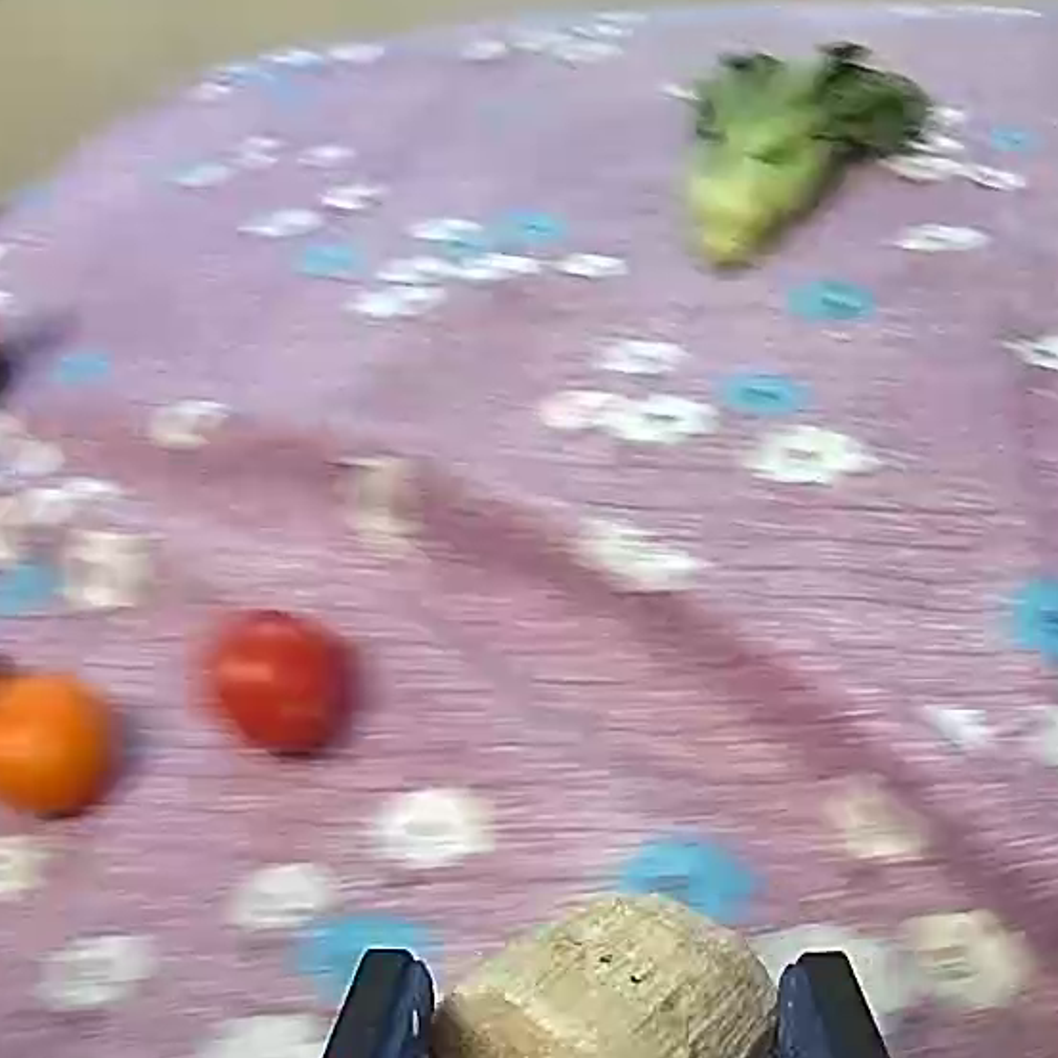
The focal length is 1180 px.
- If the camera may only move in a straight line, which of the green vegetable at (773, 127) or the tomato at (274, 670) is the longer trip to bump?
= the green vegetable
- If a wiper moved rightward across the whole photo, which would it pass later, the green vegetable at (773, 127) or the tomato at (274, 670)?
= the green vegetable
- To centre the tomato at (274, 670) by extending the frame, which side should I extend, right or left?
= left
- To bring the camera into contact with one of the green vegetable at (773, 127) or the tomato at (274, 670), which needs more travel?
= the green vegetable
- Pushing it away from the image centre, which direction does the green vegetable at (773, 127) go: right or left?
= right
